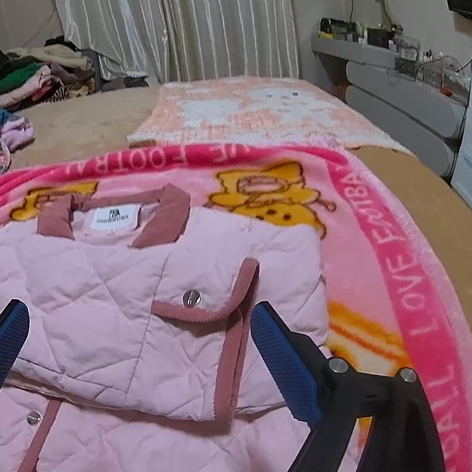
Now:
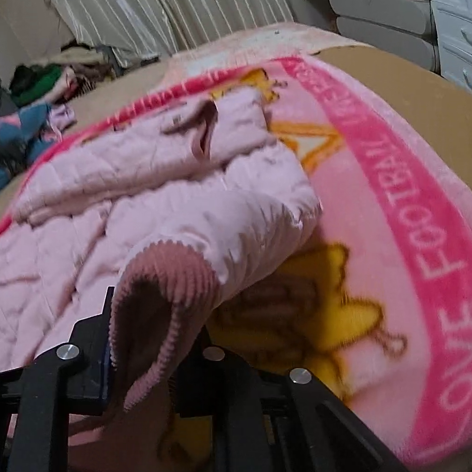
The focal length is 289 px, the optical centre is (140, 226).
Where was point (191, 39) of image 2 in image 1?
[185, 68]
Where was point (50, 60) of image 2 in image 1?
[30, 52]
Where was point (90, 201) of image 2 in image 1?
[12, 381]
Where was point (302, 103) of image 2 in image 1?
[359, 262]
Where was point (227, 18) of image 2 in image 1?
[230, 56]
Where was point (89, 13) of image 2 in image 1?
[86, 12]
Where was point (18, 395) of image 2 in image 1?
on the gripper
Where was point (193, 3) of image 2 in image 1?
[199, 30]
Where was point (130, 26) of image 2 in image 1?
[125, 37]
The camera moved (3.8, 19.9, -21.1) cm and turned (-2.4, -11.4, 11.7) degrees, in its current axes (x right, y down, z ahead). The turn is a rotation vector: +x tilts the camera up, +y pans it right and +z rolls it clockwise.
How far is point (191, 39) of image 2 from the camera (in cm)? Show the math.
In image 1: (185, 68)
Lens distortion: too large to triangulate
Depth ≈ 229.4 cm
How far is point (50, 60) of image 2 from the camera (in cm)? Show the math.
In image 1: (30, 52)
Lens distortion: too large to triangulate
Depth ≈ 222.6 cm
